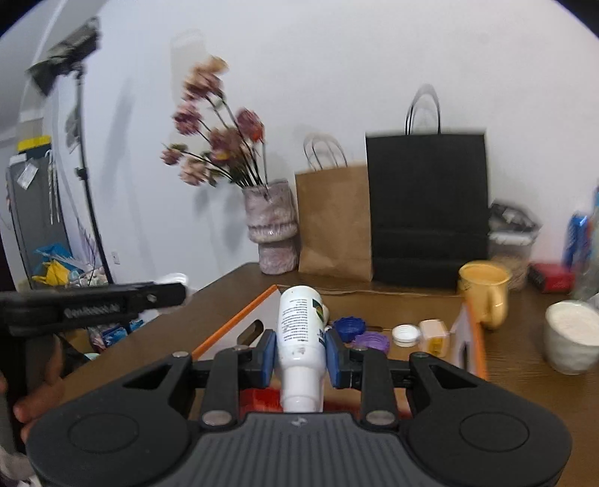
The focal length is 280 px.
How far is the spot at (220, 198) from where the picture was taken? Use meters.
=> about 0.900 m
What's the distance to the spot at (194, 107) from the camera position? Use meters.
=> about 0.520 m
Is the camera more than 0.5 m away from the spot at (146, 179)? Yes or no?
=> yes
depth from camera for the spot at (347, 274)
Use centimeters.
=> about 66.6 cm
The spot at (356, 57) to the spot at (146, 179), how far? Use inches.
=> about 39.1 in
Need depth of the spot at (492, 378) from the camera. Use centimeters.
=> about 28.4 cm
